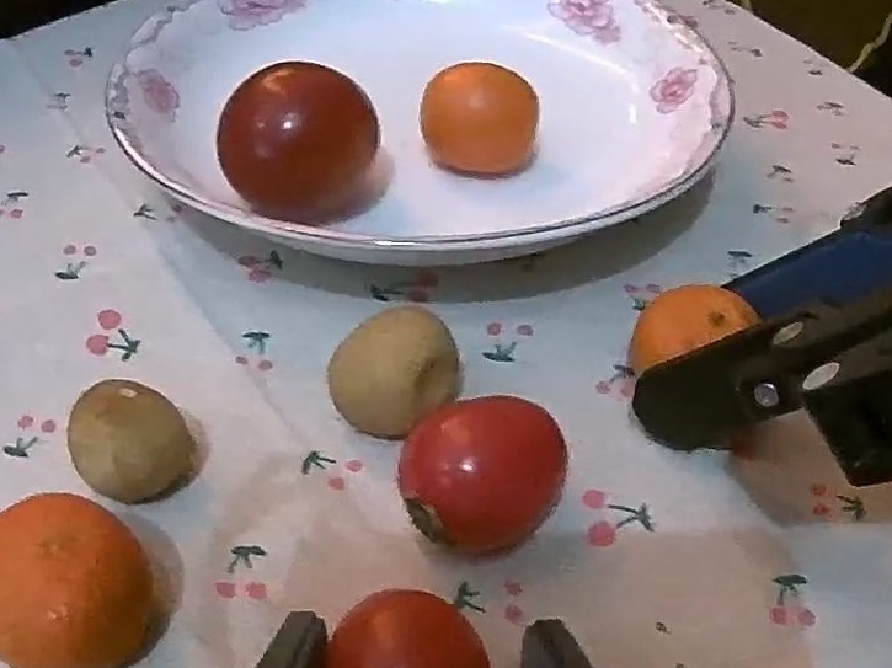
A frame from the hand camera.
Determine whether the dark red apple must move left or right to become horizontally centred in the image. right
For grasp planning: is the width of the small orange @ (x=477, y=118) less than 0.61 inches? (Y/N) N
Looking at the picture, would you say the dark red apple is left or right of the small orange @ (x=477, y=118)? left
